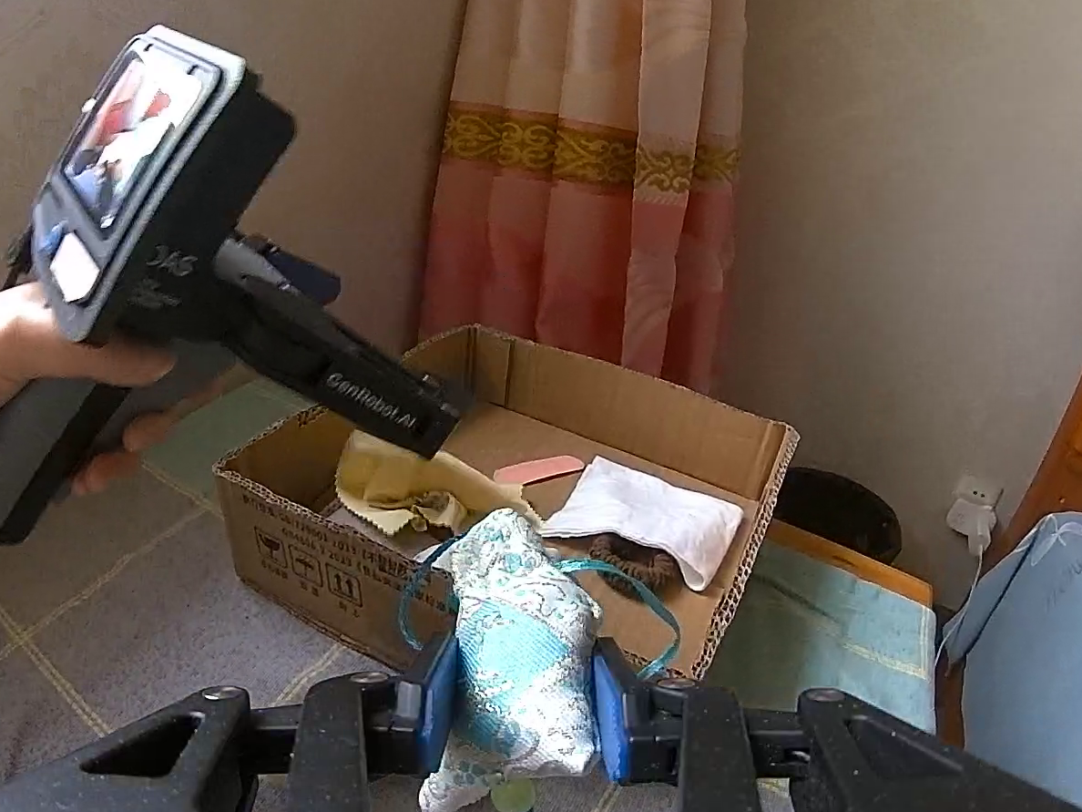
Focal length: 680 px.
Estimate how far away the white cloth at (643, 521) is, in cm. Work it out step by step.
True size ~ 10.4 cm
Endpoints: (570, 495), (726, 552)
Apparent size = sqrt((726 - 570)**2 + (552 - 495)**2) = 166 px
Depth = focal length * true size / apparent size = 680 * 10.4 / 166 = 42.6 cm
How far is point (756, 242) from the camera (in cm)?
98.1
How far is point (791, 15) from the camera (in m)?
0.77
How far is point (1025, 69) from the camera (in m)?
0.64
